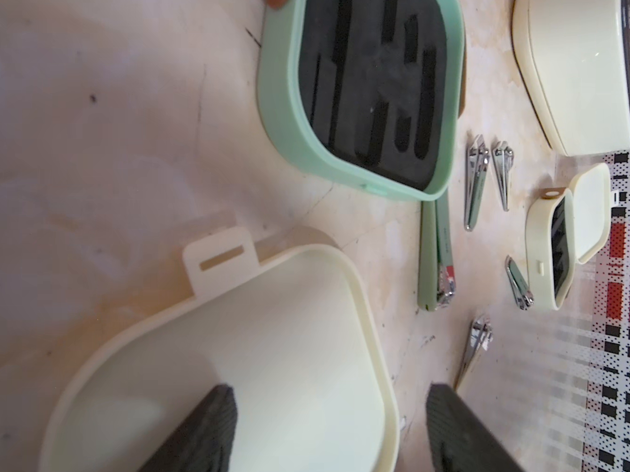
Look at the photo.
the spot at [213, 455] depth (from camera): 8.4 centimeters
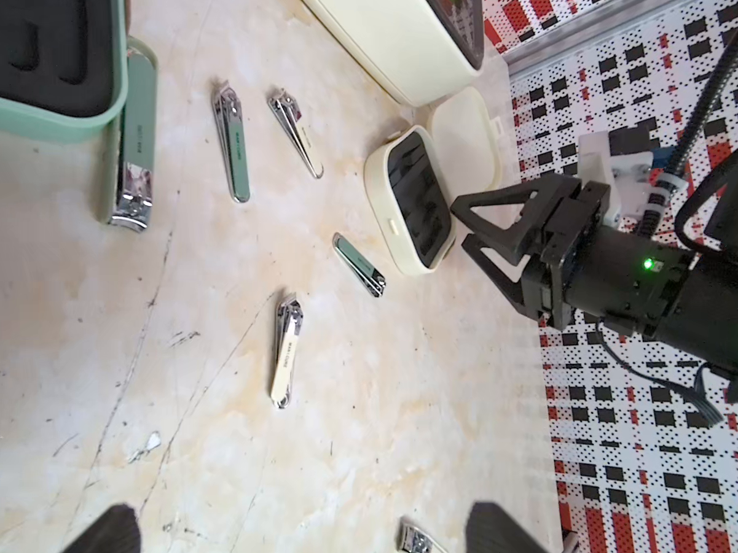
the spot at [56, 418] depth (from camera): 13.2 centimeters
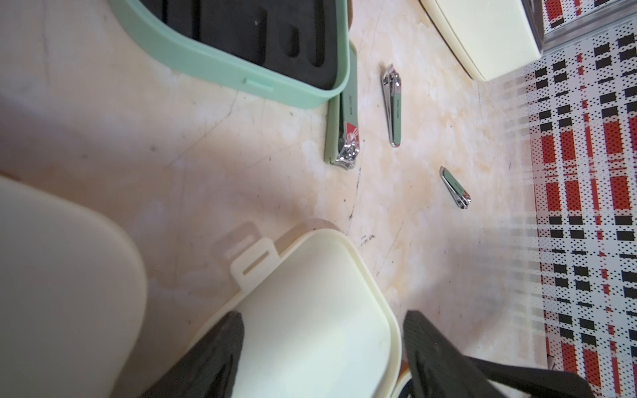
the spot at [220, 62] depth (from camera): 8.5 centimeters
